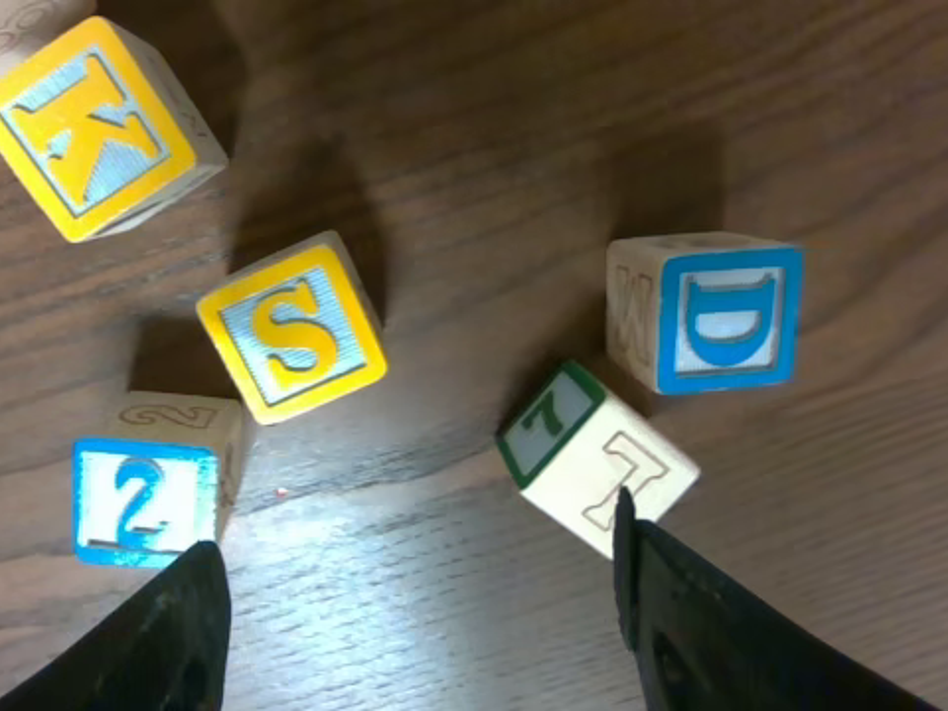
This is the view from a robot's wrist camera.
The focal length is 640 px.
**Question:** Suppose the block at <702, 287> slid a tiny bit left within the picture. Would its on-screen distance from the cube at <289, 315> grow?
a. yes
b. no
**Answer:** b

**Question:** Turned upside down by a half turn, would the image show the cube at <289, 315> in its right half?
a. no
b. yes
**Answer:** b

**Question:** Starting from the centre of the picture, which direction leads away from the block at <702, 287>, right or left?
a. right
b. left
**Answer:** b

